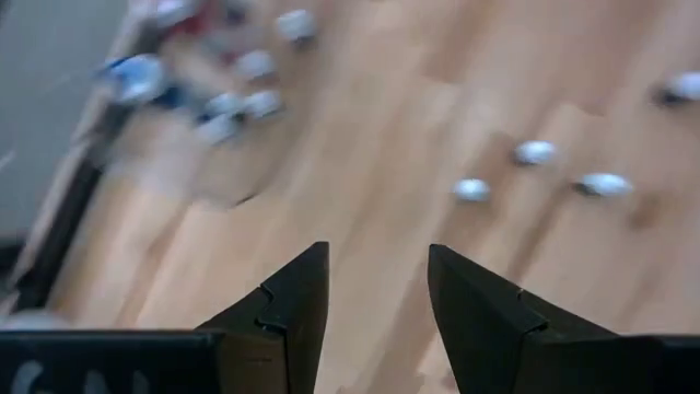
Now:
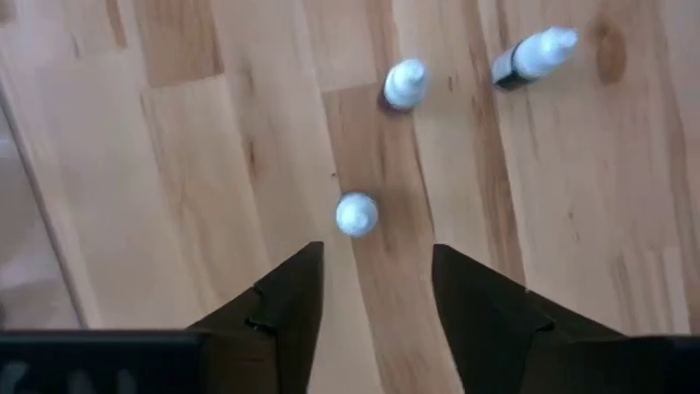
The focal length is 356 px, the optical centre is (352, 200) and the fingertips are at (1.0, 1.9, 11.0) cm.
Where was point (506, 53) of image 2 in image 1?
[589, 175]
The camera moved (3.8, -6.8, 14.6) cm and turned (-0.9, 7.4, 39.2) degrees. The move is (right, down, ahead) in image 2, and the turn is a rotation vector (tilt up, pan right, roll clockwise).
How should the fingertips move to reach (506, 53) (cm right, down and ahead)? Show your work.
In image 1: (589, 175)
Lens distortion: too large to triangulate
Depth ≈ 16.8 cm
Right of the camera = (x - centre x) * depth / focal length = (506 - 352) * 16.8 / 356 = 7.3 cm
Down from the camera = (y - centre y) * depth / focal length = (53 - 200) * 16.8 / 356 = -6.9 cm
Offset = (right, down, depth) - fingertips = (7.3, -6.9, 16.8) - (1.0, 1.9, 11.0) = (6.3, -8.8, 5.8) cm
Would the fingertips close on that exact spot? no
